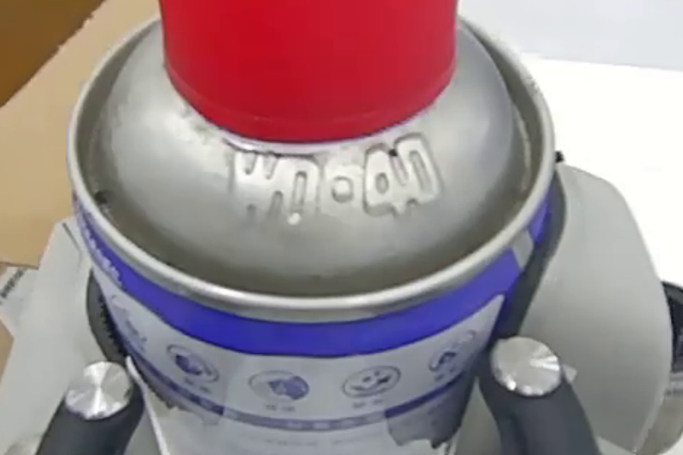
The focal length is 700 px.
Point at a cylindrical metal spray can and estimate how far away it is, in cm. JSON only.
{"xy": [315, 175], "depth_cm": 7.2}
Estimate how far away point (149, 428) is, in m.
0.089
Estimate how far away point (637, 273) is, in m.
0.092
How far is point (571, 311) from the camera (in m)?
0.090
